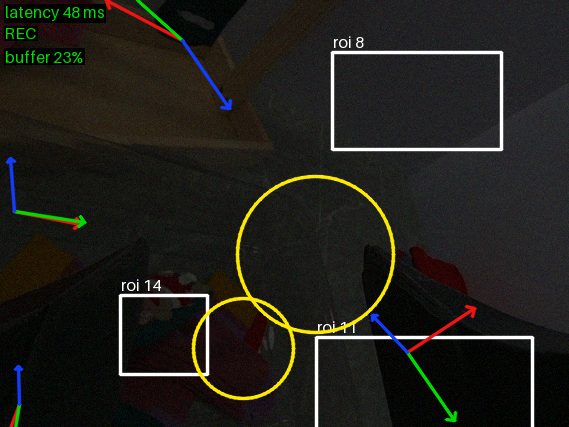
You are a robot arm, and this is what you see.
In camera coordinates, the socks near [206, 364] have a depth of sixteen inches.
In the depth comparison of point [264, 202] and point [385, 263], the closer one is point [385, 263].
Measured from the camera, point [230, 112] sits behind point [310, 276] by six inches.
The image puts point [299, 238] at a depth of twenty-two inches.
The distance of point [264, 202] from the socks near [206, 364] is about eight inches.
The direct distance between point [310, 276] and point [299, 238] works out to two inches.
